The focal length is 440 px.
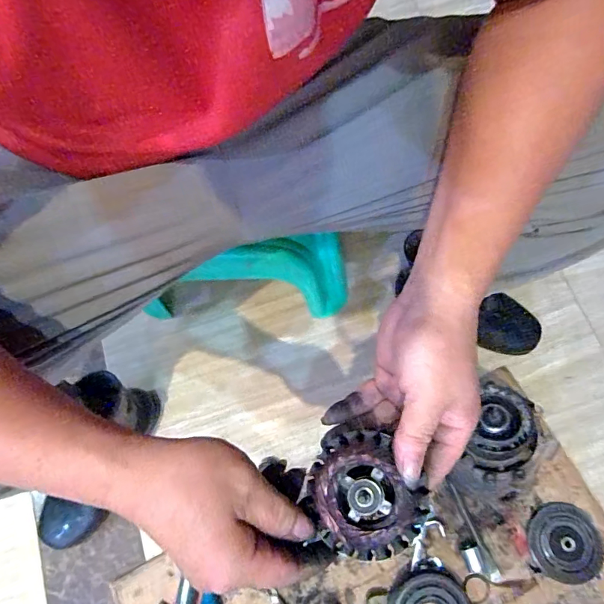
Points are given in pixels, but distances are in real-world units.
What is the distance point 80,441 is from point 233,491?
0.281 ft

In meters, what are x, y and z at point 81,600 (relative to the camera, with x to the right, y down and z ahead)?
(-0.323, 0.440, 0.636)

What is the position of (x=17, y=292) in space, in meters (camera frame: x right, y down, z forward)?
(-0.205, -0.006, 0.328)

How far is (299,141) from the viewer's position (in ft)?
1.208

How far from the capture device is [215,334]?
770 millimetres

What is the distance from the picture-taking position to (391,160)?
37.1cm

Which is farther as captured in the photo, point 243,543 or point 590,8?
point 590,8

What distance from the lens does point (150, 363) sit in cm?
75.3

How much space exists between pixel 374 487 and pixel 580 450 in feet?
1.927

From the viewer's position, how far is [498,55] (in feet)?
0.938

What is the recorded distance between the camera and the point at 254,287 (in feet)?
2.562

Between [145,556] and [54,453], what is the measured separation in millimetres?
540

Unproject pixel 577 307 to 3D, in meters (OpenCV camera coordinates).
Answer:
(0.483, 0.011, 0.744)

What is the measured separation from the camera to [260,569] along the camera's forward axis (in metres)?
0.232

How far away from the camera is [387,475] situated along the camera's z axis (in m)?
0.276

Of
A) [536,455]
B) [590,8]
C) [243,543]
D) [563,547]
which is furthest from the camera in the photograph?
[563,547]

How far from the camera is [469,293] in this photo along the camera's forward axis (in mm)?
269

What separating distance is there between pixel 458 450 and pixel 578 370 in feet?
1.907

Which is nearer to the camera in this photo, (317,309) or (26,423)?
(26,423)

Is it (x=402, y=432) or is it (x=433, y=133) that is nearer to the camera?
(x=402, y=432)

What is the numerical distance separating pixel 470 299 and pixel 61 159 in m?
0.317

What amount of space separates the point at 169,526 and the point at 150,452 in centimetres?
4.0

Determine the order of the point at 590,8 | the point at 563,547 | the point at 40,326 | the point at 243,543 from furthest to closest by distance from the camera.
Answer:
the point at 563,547 → the point at 40,326 → the point at 590,8 → the point at 243,543
